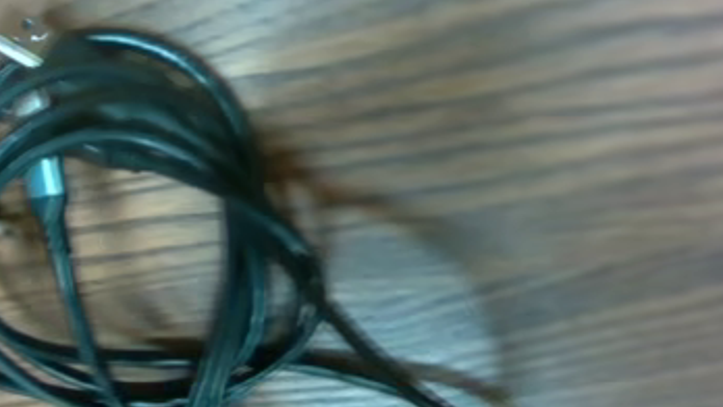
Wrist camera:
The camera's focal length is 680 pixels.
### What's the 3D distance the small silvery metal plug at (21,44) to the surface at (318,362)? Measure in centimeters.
approximately 12.2 centimeters

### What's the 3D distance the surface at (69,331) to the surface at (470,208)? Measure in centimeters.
approximately 12.6 centimeters

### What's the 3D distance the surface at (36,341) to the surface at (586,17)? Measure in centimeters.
approximately 17.6 centimeters

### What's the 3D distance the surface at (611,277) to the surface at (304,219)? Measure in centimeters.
approximately 8.2 centimeters

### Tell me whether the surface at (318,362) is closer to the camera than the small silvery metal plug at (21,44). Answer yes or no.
no

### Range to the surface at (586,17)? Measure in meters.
approximately 0.169 meters

